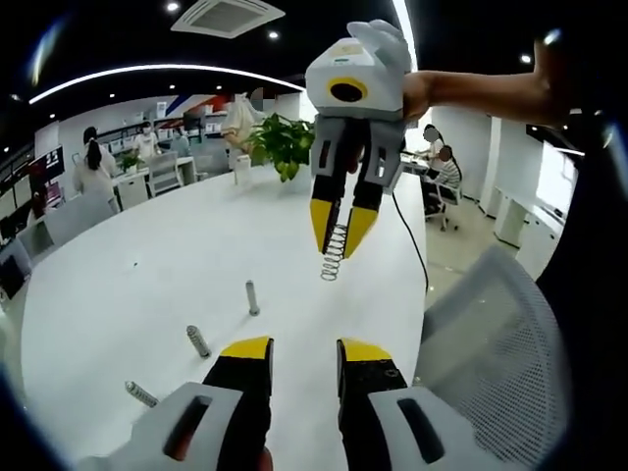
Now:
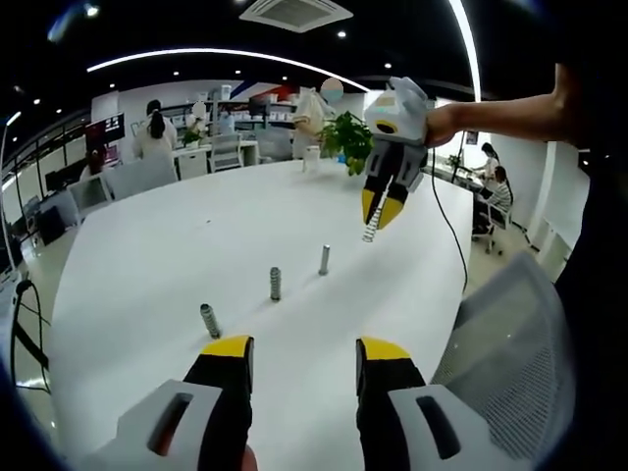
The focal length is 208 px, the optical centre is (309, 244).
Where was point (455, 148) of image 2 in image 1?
hidden
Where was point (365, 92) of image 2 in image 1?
[300, 92]
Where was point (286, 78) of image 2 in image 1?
[220, 88]
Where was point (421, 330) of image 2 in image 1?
hidden
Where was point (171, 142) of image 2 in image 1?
[108, 171]
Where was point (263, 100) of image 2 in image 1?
[198, 113]
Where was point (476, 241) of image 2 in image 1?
[429, 222]
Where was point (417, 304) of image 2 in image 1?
[373, 330]
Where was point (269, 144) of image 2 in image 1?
[207, 158]
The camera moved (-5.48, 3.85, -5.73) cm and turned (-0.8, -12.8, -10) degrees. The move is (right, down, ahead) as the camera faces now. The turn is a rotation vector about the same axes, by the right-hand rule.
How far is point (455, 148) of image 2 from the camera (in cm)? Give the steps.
Same point in image 1: hidden, so can't triangulate
Depth by eye: about 375.0 cm
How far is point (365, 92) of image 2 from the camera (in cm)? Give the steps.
Same point in image 1: (300, 92)
Lens distortion: too large to triangulate
Depth by eye: about 492.7 cm
